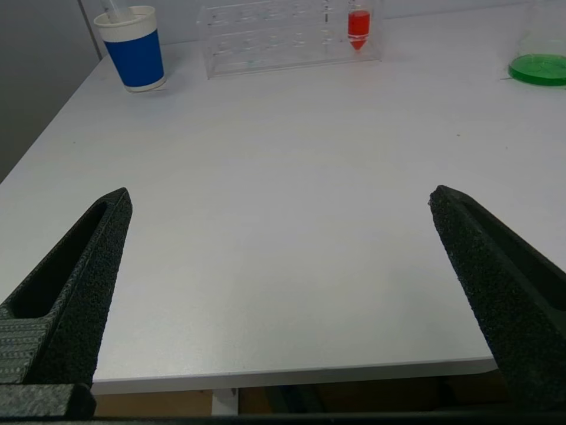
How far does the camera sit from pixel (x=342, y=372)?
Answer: 0.215 m
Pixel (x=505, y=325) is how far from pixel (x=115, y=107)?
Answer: 0.487 m
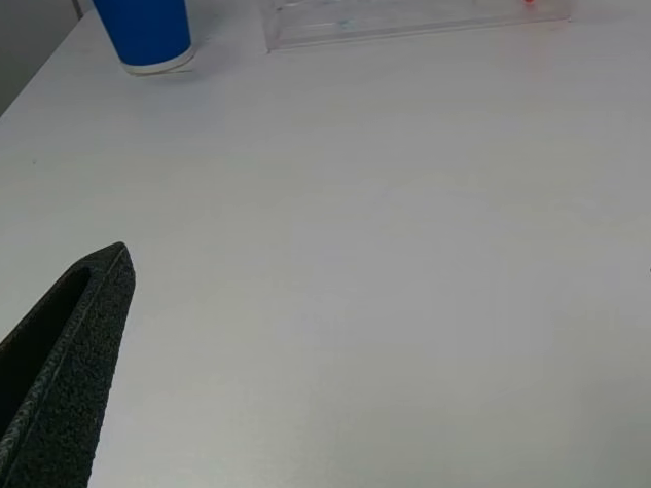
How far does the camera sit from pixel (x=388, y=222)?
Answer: 0.340 m
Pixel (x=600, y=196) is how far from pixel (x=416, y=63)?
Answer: 0.190 m
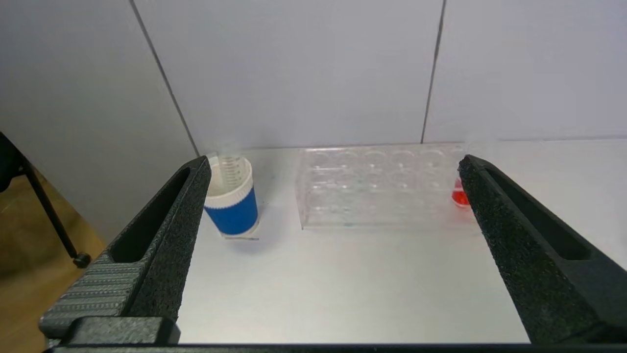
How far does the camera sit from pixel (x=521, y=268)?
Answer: 0.083 m
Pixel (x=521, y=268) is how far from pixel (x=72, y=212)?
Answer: 2.139 m
